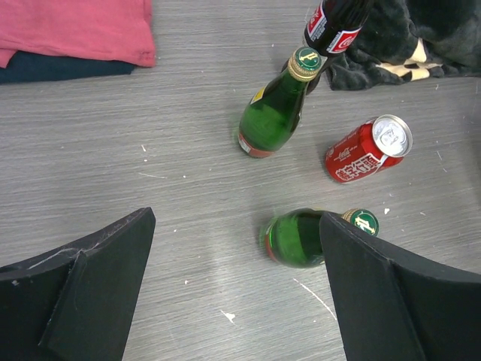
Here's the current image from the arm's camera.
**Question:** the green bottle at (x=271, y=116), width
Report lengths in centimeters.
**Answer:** Probably around 5.1 cm.

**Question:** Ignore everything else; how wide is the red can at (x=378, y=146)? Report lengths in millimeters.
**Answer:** I'd say 59 mm.

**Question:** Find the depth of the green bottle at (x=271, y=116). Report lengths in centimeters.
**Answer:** The camera is 32.7 cm from the green bottle at (x=271, y=116).

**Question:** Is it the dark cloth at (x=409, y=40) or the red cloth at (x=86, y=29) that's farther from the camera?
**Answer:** The farther one is the dark cloth.

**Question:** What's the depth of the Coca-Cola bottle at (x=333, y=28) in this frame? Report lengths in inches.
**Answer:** Estimated at 13.2 in.

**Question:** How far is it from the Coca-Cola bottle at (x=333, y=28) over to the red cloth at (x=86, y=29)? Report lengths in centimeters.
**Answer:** approx 31.3 cm

